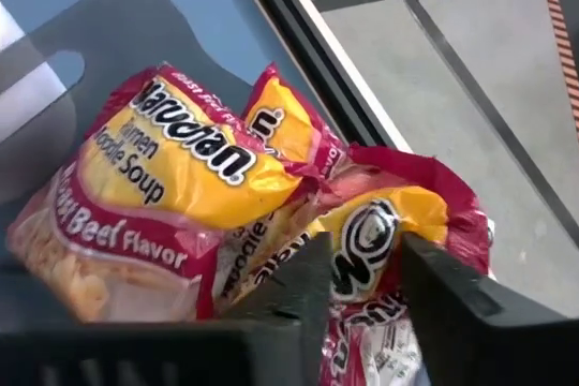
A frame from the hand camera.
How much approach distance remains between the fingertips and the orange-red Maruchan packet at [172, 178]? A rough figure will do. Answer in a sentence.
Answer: Along the gripper's pointing direction, the orange-red Maruchan packet at [172, 178] lies ahead of the fingertips by 0.01 m.
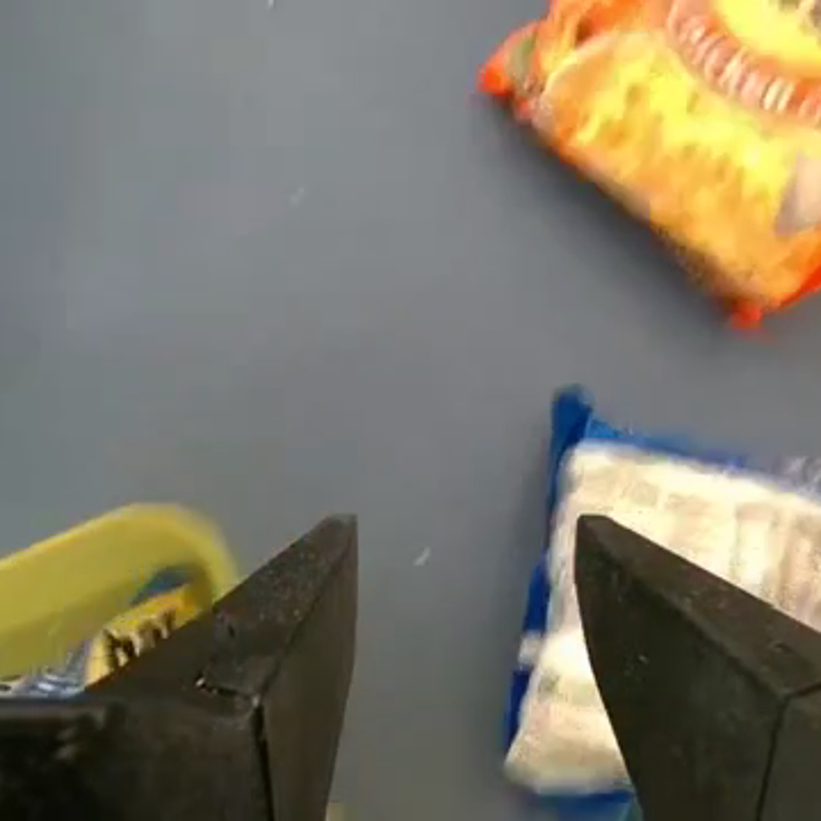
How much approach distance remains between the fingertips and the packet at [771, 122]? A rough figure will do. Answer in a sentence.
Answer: Along the gripper's pointing direction, the packet at [771, 122] lies ahead of the fingertips by 0.14 m.
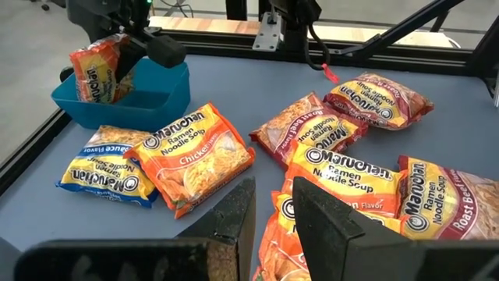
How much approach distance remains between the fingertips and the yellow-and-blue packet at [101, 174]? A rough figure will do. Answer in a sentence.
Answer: Along the gripper's pointing direction, the yellow-and-blue packet at [101, 174] lies ahead of the fingertips by 0.19 m.
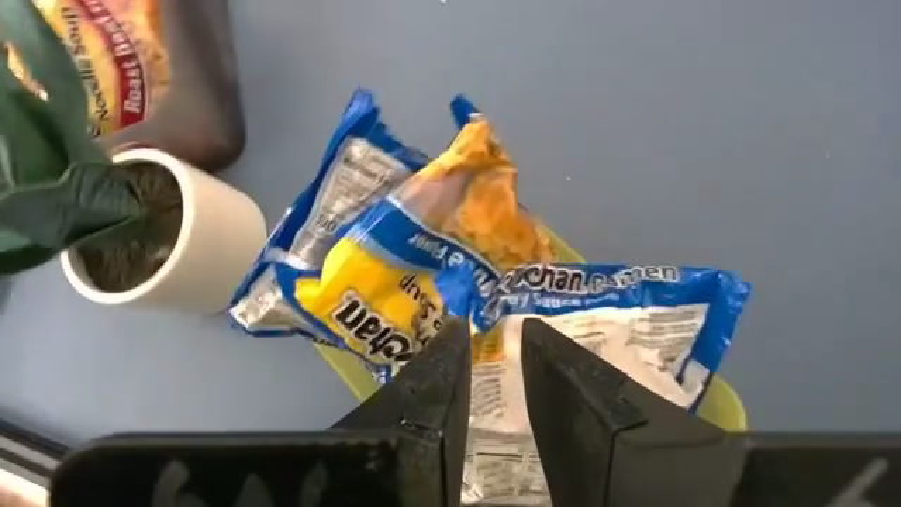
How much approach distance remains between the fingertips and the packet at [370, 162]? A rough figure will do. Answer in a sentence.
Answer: Along the gripper's pointing direction, the packet at [370, 162] lies ahead of the fingertips by 0.09 m.
